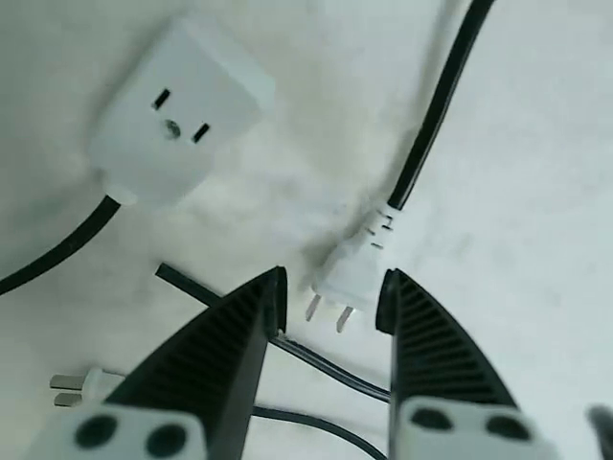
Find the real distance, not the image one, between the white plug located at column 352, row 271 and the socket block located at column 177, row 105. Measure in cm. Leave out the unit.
8.4
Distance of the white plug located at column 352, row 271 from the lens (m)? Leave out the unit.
0.162
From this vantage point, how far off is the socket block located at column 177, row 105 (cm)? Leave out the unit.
12.9
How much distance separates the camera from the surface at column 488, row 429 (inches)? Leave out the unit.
2.9
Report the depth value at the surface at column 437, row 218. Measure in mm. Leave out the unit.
149
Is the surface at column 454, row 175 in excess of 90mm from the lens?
yep
